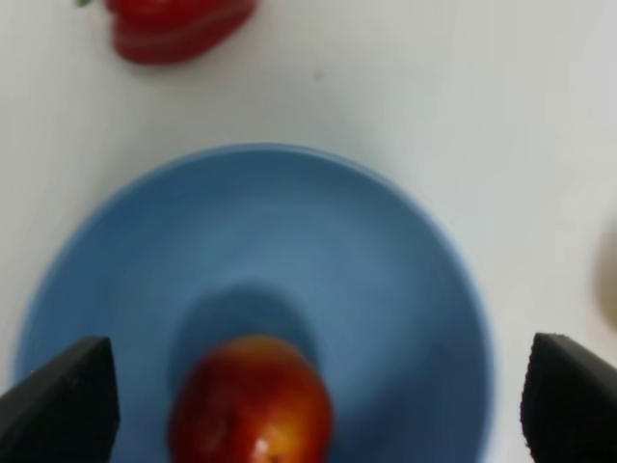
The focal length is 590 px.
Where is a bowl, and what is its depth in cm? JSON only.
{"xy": [406, 259], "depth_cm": 28.1}
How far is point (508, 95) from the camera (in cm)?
33.0
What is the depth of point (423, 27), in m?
0.339
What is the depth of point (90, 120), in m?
0.350
